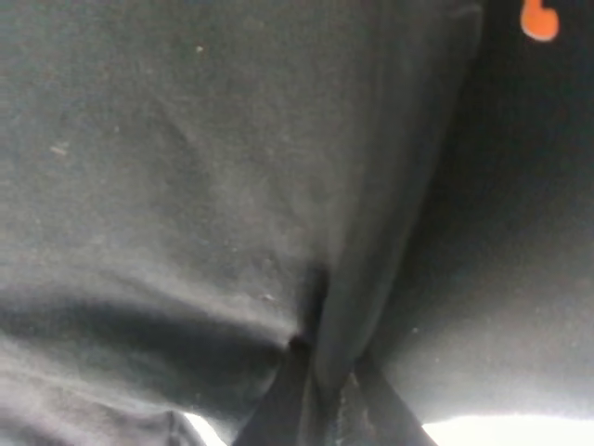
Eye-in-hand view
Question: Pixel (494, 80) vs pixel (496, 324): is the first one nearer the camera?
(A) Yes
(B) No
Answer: (A)

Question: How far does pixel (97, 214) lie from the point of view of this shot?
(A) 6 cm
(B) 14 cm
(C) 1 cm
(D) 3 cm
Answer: (B)

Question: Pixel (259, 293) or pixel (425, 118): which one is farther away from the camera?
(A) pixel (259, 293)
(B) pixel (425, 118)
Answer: (A)

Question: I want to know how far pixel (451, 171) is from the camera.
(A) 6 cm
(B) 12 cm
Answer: (B)

